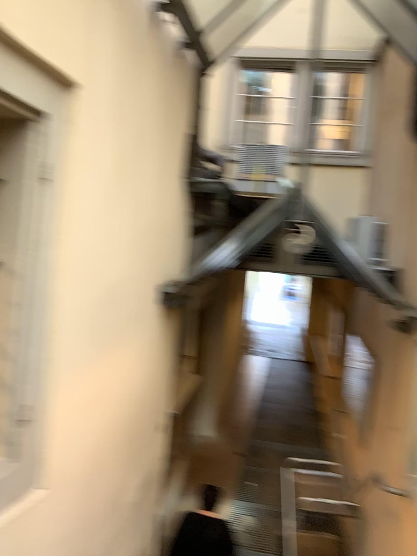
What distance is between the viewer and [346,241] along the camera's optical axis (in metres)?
4.51

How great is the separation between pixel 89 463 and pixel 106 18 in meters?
2.27

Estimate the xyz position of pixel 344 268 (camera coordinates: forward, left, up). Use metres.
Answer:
(4.43, -1.13, 0.08)

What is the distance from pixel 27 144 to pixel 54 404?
115 cm

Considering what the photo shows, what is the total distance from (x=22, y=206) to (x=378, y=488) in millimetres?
2865

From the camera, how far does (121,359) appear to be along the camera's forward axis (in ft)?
10.6

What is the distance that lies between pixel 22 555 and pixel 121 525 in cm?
146

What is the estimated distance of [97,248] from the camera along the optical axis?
8.71 feet

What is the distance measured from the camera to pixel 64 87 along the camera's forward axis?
215 centimetres

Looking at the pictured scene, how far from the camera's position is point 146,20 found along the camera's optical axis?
3.03 metres

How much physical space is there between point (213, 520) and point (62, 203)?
296 centimetres

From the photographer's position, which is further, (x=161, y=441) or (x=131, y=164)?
(x=161, y=441)

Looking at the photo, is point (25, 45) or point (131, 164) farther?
point (131, 164)

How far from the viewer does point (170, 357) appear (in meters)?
4.50

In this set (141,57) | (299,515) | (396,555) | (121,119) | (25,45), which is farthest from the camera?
(299,515)

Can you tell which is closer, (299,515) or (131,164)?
(131,164)

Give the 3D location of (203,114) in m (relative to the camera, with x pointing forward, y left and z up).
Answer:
(4.23, 0.04, 1.31)

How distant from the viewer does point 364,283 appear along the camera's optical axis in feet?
13.9

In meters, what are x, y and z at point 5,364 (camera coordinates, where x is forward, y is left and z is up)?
(2.10, 0.81, -0.34)

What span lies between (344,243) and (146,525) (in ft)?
9.04

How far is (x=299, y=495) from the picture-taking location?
450cm

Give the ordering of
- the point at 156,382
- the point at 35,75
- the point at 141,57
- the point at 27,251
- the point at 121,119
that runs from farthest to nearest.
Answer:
the point at 156,382 → the point at 141,57 → the point at 121,119 → the point at 27,251 → the point at 35,75

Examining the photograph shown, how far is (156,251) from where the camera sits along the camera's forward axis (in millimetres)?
3737
